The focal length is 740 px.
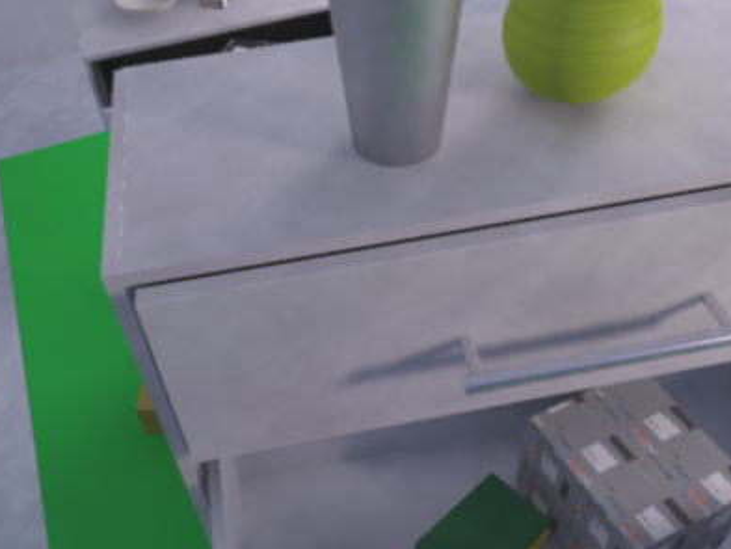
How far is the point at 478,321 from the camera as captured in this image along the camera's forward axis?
0.408 m

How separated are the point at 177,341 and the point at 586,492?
0.295 m

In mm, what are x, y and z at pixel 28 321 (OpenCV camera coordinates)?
(-352, 49, 760)

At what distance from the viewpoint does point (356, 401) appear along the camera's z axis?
1.429 ft

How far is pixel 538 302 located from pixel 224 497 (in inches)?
9.48

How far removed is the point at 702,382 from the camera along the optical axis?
0.643 m

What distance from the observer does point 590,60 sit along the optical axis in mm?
385

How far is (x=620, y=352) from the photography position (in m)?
0.400

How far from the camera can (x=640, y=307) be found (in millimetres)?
429

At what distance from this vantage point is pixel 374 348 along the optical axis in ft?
1.332

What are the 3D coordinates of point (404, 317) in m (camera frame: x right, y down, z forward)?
(0.020, 0.023, 0.393)

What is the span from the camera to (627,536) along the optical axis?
0.475m

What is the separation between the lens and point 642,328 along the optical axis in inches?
17.46

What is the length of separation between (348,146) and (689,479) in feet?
1.043

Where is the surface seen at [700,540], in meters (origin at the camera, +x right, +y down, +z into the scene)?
(0.229, 0.182, 0.518)
